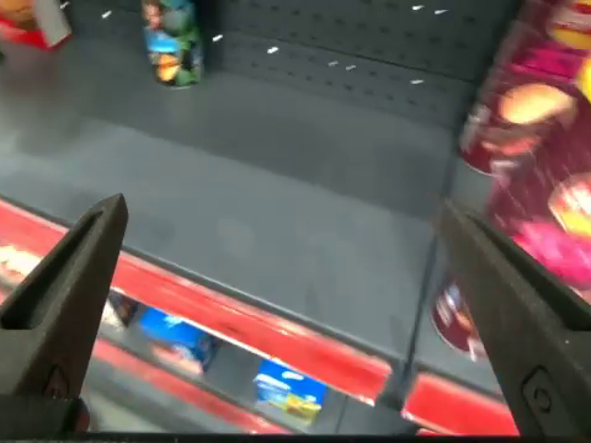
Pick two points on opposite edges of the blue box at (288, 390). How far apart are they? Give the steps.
Physical size ~ 9.3 cm
Edges: (255, 376), (322, 405)
Apparent size = sqrt((322 - 255)**2 + (405 - 376)**2) = 73 px
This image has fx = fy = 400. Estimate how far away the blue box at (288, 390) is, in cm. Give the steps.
Distance from the camera = focal length * physical size / apparent size = 400 * 9.3 / 73 = 51.0 cm
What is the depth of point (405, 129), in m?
0.439
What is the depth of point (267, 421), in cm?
60.9
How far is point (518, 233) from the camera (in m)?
0.217
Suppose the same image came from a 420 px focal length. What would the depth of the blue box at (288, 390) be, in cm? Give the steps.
Distance from the camera = focal length * physical size / apparent size = 420 * 9.3 / 73 = 53.5 cm
